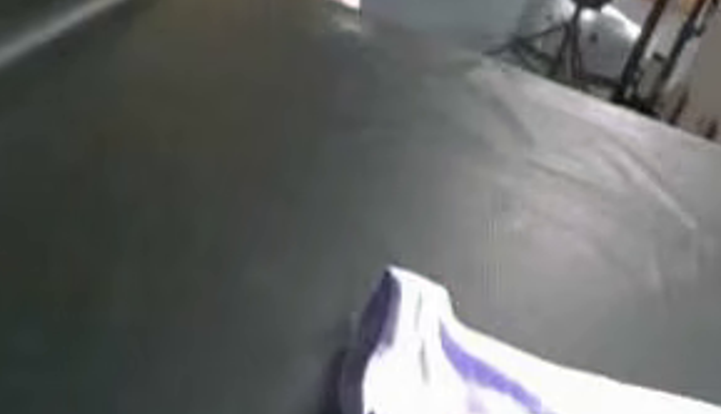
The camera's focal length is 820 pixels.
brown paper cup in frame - N
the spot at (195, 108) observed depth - 40.1 cm
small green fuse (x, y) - not in view
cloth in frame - Y
